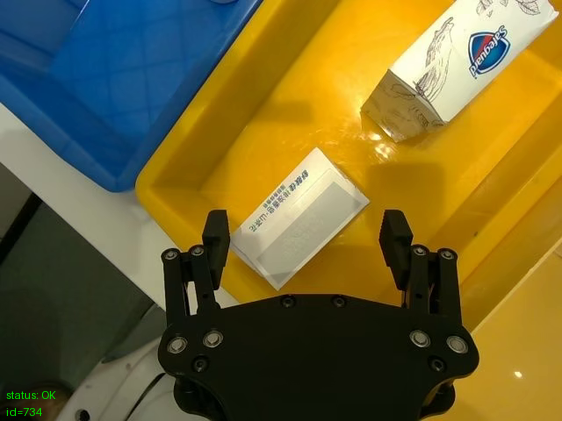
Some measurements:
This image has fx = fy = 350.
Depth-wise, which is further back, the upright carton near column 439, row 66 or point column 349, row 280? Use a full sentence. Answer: Between the upright carton near column 439, row 66 and point column 349, row 280, the one lying at greater depth is point column 349, row 280.
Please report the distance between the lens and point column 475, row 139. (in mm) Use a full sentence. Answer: The camera depth at point column 475, row 139 is 231 mm.
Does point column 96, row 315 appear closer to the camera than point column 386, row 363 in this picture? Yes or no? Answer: No
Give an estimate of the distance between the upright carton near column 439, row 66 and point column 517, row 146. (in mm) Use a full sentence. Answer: The Euclidean distance from the upright carton near column 439, row 66 to point column 517, row 146 measures 119 mm.
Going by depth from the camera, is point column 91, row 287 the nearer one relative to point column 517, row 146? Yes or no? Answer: No
